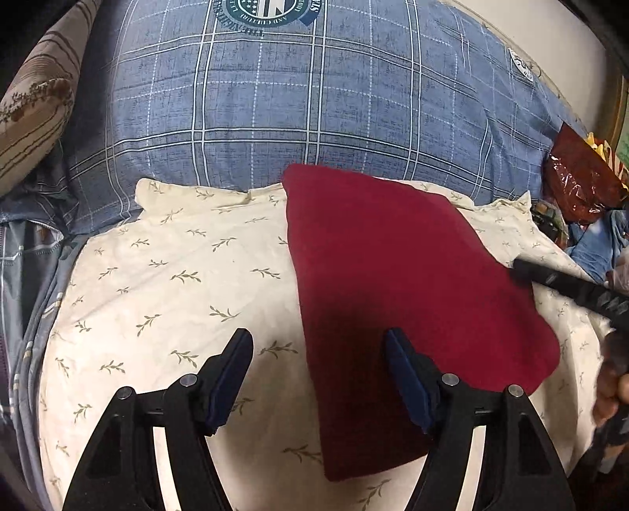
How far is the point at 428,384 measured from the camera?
0.072 m

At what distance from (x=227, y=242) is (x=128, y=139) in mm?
219

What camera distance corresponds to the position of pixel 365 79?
0.253m

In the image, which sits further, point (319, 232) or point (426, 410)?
point (319, 232)

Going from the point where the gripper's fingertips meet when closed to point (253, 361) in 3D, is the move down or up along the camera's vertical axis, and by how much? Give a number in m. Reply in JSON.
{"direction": "down", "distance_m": 0.027}

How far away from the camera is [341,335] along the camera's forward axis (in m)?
0.125

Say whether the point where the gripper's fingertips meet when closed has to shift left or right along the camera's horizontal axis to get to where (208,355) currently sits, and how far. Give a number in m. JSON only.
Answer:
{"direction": "left", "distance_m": 0.073}

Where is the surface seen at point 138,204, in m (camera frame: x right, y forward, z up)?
(-0.232, 0.242, 0.083)

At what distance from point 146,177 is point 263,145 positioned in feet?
0.540

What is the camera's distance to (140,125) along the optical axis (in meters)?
0.210

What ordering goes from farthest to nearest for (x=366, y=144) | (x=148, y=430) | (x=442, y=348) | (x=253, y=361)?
(x=366, y=144)
(x=253, y=361)
(x=442, y=348)
(x=148, y=430)

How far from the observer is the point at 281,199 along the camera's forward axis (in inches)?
11.57

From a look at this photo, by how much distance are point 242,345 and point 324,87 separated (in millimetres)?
316

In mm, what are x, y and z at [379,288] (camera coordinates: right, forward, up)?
(37, 141, -12)

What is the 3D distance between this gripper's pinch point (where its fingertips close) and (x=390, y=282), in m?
0.053

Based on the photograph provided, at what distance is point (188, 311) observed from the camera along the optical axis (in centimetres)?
16.3

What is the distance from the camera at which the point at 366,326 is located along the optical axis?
4.98 inches

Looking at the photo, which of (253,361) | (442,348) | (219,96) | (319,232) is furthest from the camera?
(219,96)

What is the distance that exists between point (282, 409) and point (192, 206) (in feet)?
0.826

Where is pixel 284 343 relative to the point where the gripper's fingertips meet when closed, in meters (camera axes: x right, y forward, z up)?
(-0.023, 0.030, -0.017)

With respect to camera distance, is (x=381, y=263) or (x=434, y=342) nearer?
(x=434, y=342)

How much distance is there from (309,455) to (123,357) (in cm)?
14.6

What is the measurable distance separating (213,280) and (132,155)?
227 mm

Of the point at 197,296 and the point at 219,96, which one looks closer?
the point at 197,296

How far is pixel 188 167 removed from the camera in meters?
0.260

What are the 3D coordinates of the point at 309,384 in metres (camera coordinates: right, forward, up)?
(-0.006, 0.144, -0.075)

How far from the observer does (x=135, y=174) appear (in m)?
0.236
